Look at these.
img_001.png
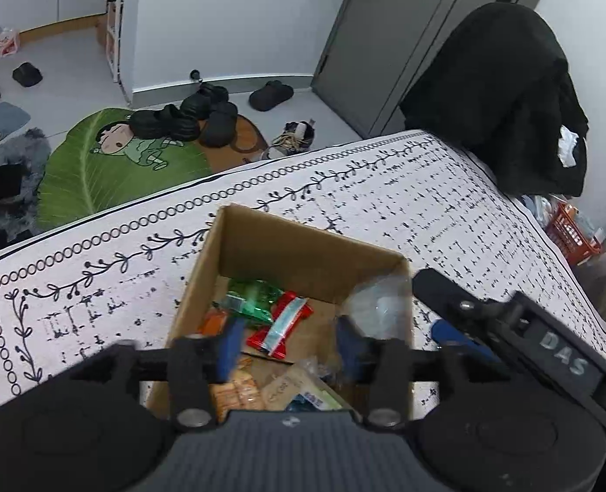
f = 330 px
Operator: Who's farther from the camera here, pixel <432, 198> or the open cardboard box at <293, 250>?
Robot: Pixel <432, 198>
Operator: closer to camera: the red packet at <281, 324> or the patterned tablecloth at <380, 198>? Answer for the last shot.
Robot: The red packet
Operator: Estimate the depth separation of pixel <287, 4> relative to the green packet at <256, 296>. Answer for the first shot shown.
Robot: 81.0 centimeters
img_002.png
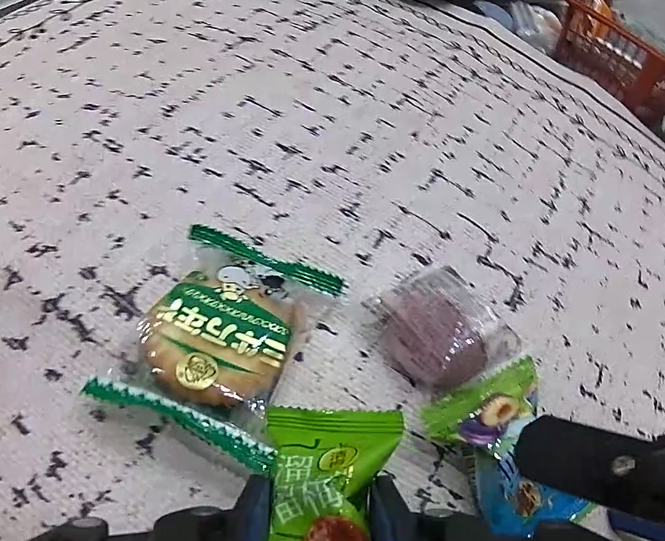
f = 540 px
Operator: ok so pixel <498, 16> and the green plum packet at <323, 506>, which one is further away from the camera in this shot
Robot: Pixel <498, 16>
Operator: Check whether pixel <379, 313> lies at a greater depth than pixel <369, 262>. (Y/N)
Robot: N
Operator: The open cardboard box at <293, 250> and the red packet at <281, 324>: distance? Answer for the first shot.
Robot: 6.1 centimeters
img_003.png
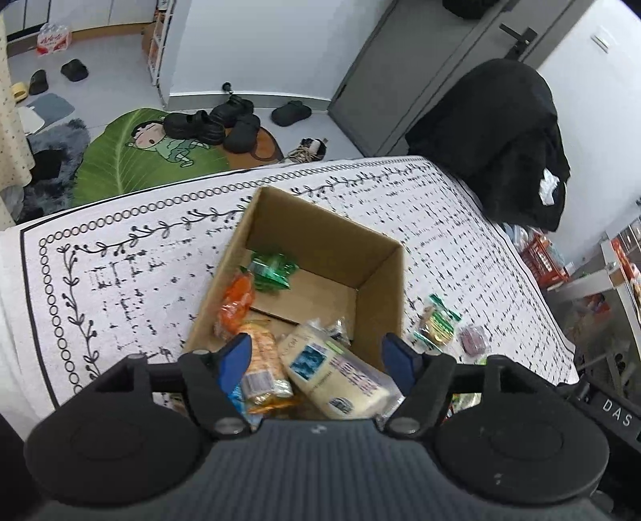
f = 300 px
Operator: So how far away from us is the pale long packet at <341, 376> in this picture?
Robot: 20.1 centimeters
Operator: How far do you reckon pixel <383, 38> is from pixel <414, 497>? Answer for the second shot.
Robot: 31.5 centimeters
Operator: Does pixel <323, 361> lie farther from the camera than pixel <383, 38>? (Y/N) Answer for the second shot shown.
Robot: N
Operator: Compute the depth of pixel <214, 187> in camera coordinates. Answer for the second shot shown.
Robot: 23.7 centimeters
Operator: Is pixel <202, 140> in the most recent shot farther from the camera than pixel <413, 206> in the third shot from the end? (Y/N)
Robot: Y
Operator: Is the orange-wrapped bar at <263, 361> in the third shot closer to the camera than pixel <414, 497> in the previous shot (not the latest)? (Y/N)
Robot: N
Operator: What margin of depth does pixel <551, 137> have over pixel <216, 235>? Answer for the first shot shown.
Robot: 27.6 centimeters
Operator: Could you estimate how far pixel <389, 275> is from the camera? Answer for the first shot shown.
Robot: 26.2 centimeters
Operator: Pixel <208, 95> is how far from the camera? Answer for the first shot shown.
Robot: 112.8 centimeters
